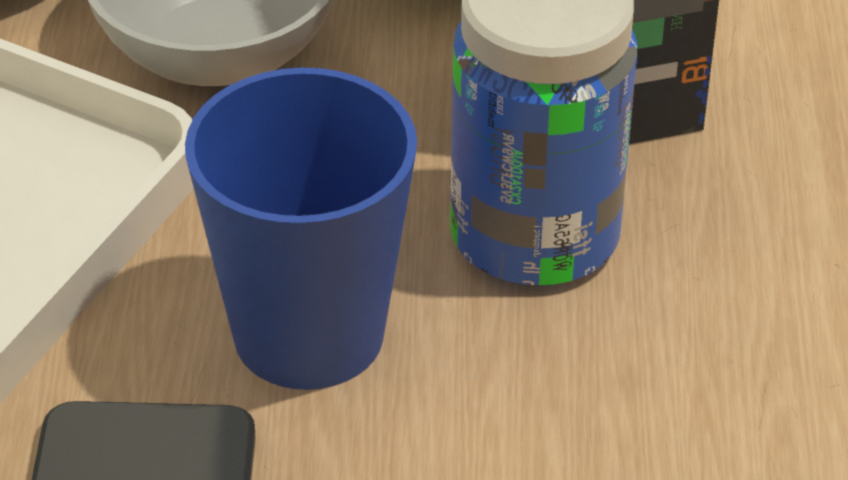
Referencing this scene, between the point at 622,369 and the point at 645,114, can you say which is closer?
the point at 622,369

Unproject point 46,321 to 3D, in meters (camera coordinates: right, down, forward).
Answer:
(-0.127, 0.027, 0.778)

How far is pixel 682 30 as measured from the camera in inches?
32.67

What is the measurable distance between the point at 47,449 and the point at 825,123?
0.32 m

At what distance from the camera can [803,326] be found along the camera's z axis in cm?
79.6

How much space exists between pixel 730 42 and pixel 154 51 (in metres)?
0.23

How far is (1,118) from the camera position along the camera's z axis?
0.87 m

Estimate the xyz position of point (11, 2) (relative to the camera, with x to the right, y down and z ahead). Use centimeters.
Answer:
(-16.5, -9.5, 92.2)

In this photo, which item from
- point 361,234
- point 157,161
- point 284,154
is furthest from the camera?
point 157,161

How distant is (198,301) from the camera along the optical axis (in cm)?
80.3

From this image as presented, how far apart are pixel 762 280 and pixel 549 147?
10.6 centimetres

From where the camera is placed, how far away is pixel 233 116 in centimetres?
75.3

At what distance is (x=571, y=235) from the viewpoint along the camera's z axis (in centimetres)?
78.7

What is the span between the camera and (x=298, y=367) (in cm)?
76.4

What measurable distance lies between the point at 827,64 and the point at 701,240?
0.11 meters

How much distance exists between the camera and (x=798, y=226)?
2.729 ft

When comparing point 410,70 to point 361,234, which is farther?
point 410,70
